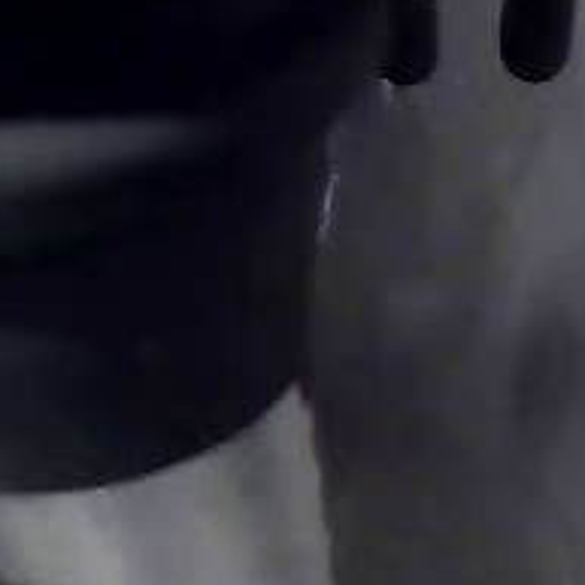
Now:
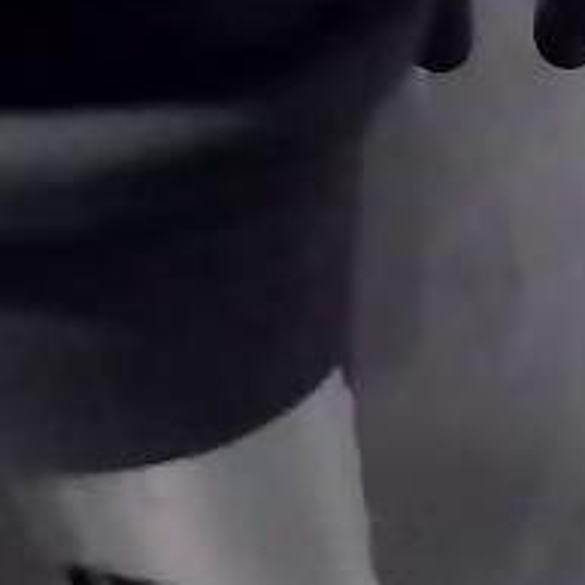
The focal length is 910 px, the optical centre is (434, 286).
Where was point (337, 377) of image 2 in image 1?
on the gripper
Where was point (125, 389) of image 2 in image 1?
on the gripper
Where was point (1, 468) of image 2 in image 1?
on the gripper
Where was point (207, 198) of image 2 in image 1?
on the gripper
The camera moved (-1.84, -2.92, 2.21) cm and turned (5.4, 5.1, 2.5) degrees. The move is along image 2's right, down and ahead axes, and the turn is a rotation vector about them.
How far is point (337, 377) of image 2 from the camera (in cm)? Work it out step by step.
Match in image 1: it moves with the camera, so can't triangulate
Depth ≈ 7.7 cm
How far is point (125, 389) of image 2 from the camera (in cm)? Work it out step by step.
Match in image 1: it moves with the camera, so can't triangulate
Depth ≈ 6.2 cm
